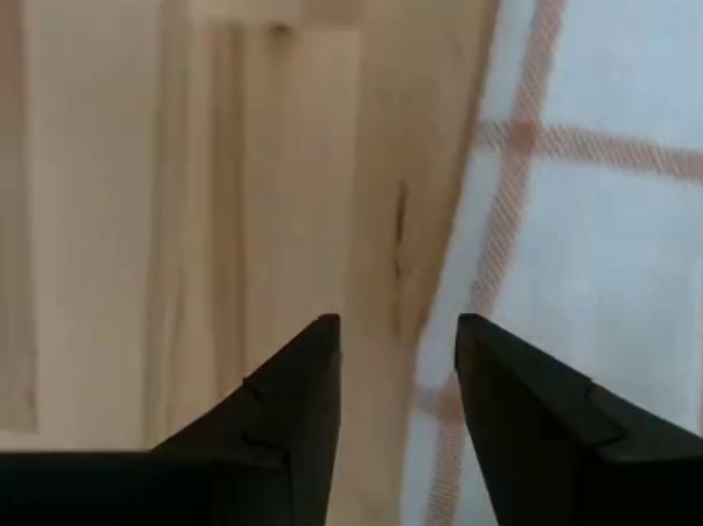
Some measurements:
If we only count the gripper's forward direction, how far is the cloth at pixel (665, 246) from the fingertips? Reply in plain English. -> The forward offset of the cloth at pixel (665, 246) from the gripper's fingertips along the tool axis is 33 mm.
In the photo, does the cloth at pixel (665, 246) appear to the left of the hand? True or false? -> False.
